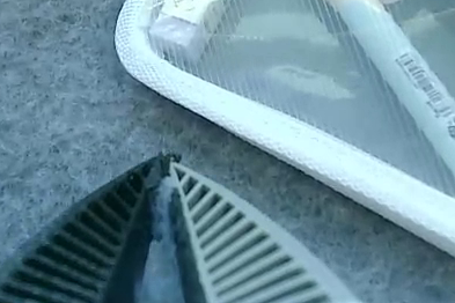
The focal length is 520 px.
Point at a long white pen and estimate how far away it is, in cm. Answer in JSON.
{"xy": [448, 128], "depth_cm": 15.5}
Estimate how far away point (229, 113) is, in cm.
15.9
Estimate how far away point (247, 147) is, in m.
0.171
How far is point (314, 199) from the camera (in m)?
0.159
